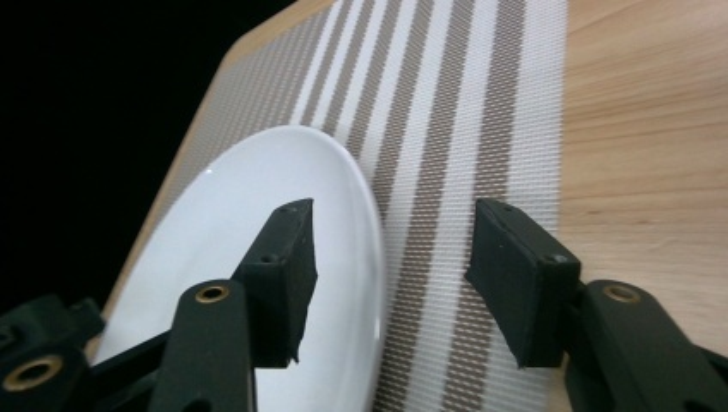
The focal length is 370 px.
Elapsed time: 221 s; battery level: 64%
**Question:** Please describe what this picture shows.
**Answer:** The picture shows a gripper's two fingers above a plate resting on a striped placemat, which lies on a light wooden surface against a dark background.

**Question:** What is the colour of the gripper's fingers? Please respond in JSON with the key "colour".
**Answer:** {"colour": "black"}

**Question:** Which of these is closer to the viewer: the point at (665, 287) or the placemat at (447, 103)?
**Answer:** the point at (665, 287)

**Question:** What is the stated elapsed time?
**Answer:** 221 s

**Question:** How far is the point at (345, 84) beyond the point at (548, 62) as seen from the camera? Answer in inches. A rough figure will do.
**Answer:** 3 inches

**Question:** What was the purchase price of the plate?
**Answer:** The price of the plate cannot be determined from the photo.

